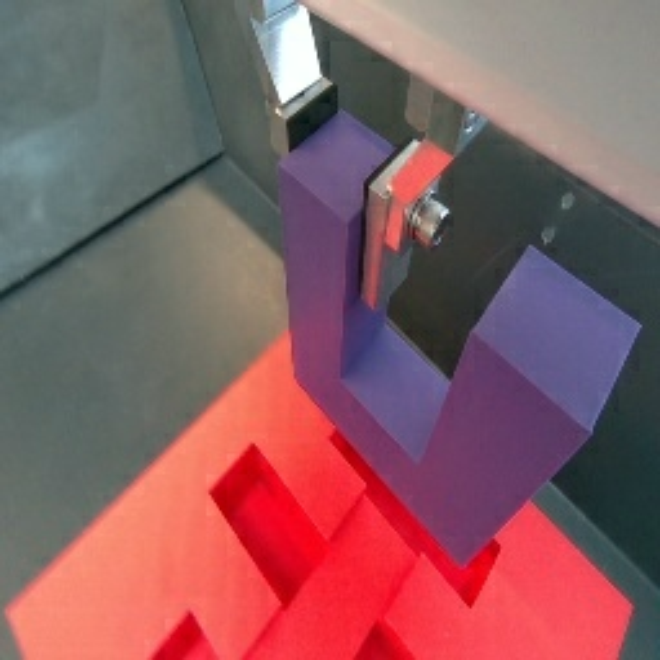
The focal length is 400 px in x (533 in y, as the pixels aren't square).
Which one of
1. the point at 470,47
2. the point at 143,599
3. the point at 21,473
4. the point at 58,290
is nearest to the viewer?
the point at 470,47

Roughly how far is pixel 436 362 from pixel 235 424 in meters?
0.177

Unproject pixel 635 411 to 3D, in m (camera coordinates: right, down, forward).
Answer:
(0.199, 0.039, 0.254)

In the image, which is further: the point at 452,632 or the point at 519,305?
the point at 452,632

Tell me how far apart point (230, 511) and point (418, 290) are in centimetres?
19.5

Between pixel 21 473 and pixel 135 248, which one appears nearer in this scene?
pixel 21 473

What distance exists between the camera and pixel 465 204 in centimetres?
29.0

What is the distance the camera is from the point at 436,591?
8.34 inches

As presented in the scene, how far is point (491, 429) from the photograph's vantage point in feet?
0.377

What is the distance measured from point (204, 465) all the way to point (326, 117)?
167mm

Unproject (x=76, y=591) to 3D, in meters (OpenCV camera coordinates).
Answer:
(-0.125, 0.100, 0.202)

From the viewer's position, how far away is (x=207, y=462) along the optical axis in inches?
9.36

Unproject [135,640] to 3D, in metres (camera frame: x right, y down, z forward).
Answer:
(-0.091, 0.114, 0.194)

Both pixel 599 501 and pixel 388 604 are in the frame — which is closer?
pixel 388 604

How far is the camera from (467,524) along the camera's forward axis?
0.151 m

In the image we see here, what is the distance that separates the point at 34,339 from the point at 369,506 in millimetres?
293

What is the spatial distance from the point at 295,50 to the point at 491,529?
0.139 m

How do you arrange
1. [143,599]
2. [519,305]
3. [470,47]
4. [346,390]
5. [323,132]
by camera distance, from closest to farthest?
[470,47] < [519,305] < [323,132] < [346,390] < [143,599]

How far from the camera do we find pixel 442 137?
0.106m

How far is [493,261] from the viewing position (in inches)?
11.34

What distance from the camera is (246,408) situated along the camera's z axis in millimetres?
256

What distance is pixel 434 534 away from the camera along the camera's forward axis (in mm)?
176

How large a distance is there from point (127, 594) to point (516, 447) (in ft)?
0.639
